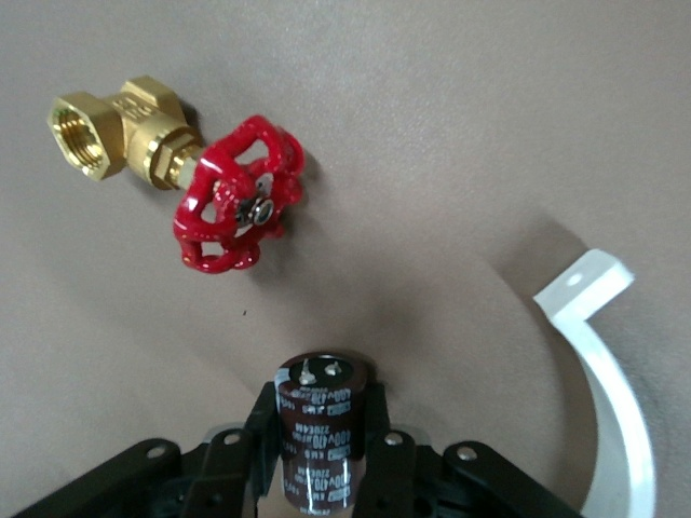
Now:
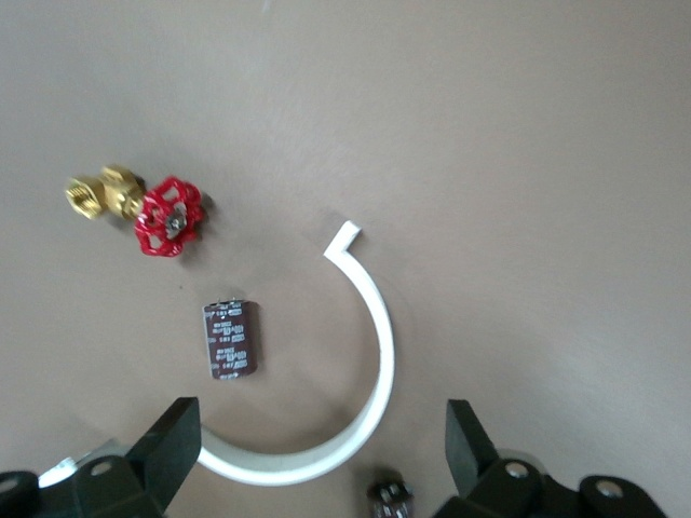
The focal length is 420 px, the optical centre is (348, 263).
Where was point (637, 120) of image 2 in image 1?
out of view
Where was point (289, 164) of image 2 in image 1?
[481, 116]
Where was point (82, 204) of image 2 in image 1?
[78, 151]
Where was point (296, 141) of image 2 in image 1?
[503, 71]
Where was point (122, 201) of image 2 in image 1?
[154, 153]
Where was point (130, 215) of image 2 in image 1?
[166, 182]
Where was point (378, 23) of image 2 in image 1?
out of view
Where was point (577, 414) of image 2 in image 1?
out of view
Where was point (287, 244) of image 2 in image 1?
[449, 269]
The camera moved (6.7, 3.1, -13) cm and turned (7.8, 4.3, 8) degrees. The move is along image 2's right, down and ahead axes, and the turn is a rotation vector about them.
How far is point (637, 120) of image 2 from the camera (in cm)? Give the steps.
In image 1: out of view, so can't triangulate
Estimated depth ≈ 25.9 cm
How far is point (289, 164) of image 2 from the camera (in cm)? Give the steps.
In image 1: (481, 116)
Lens distortion: small
With the camera's turn undone = (481, 116) rotated by (-7.8, -4.3, -8) degrees = (426, 166)
Disparity in x = 426 - 289 = 137 px
Pixels from centre = 426 - 348 = 78 px
Depth = (focal length · move right - pixels from centre · move ahead) / disparity = (420 · 6.7 - 78 · (-13)) / 137 = (2814 - (-1014)) / 137 = 3828 / 137 = 27.9 cm
